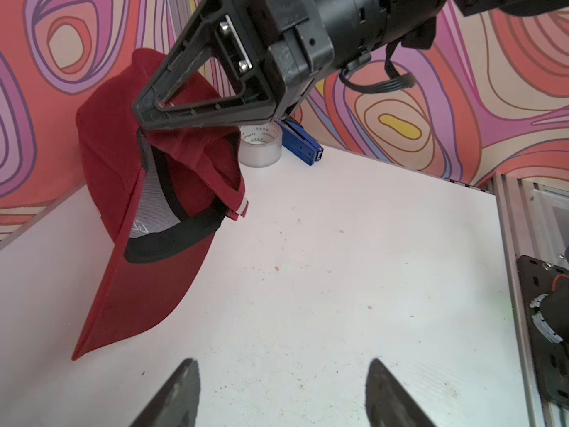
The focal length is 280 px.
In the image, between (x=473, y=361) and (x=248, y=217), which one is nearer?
(x=473, y=361)

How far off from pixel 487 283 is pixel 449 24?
0.393m

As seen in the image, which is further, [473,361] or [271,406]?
[473,361]

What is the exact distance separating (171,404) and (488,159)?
0.690 meters

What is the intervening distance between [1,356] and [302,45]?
440mm

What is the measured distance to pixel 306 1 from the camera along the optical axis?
146 mm

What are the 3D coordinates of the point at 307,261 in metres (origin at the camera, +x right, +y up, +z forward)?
(0.034, -0.068, 0.417)

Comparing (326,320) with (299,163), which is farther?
(299,163)

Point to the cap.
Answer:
[145, 282]

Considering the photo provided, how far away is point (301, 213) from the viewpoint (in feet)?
1.576

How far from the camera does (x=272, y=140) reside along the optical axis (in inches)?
22.29

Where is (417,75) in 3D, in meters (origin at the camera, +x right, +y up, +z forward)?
(0.250, 0.243, 0.533)

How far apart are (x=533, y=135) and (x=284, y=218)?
18.96 inches

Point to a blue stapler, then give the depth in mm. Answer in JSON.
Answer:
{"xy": [303, 145], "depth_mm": 568}

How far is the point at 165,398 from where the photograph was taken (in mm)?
73

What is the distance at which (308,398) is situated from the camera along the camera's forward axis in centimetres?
30.3

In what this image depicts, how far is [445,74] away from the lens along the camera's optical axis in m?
0.517

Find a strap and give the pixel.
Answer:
(239, 207)

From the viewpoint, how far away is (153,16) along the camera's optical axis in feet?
1.918

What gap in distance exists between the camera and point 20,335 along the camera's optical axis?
1.069 feet
